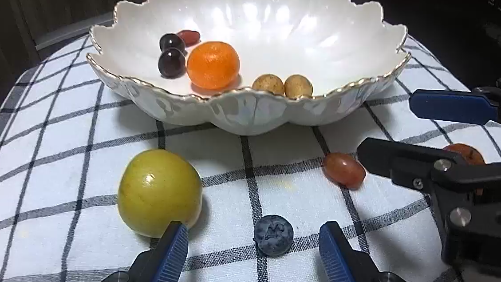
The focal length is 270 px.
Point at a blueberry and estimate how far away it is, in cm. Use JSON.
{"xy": [273, 235], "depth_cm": 13.7}
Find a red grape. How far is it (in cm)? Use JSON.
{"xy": [344, 170], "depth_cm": 16.5}
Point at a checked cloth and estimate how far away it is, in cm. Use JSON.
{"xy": [48, 210], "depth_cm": 15.3}
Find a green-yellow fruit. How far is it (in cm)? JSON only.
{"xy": [159, 193], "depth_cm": 12.3}
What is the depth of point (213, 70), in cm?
20.8
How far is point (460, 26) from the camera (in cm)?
41.8
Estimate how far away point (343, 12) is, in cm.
27.1
